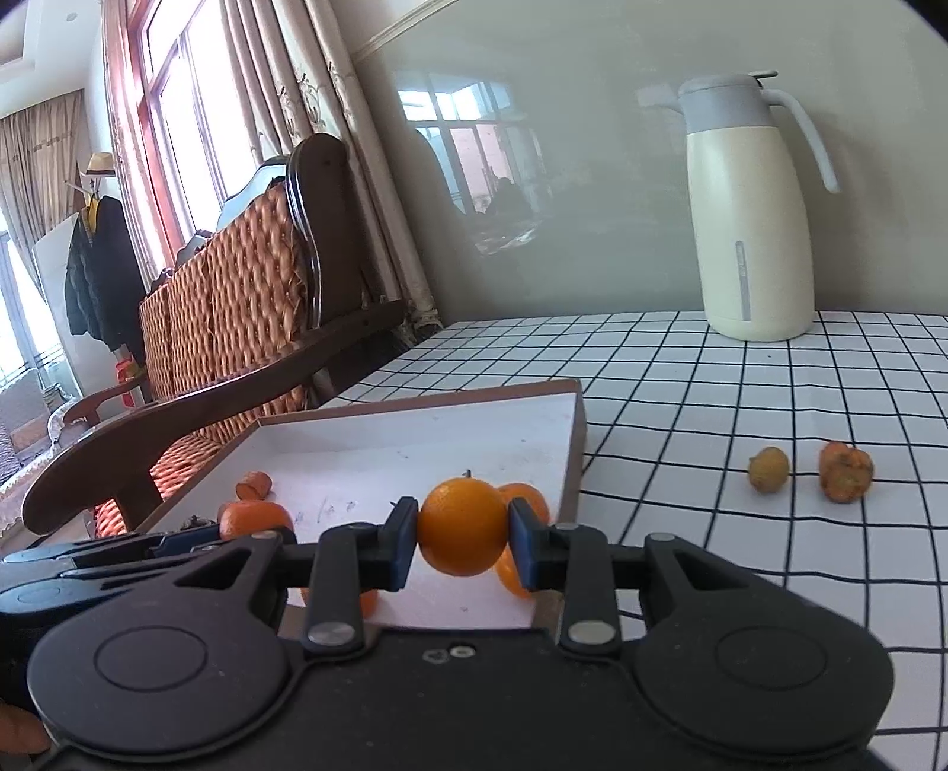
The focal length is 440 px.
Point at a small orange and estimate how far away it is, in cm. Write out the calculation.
Pixel: (462, 518)
Edges: (462, 477), (462, 576)
Span in pixels = 576 - 477 = 99 px
Real span ≈ 3.1 cm
Depth = focal length · real span / span in pixels = 440 · 3.1 / 99 = 13.8 cm
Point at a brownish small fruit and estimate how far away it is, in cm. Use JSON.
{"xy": [768, 470], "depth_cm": 20.5}
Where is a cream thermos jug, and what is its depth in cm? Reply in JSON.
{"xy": [748, 215], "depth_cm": 32.7}
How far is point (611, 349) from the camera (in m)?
0.471
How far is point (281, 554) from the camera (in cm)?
8.5
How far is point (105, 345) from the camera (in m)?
1.914
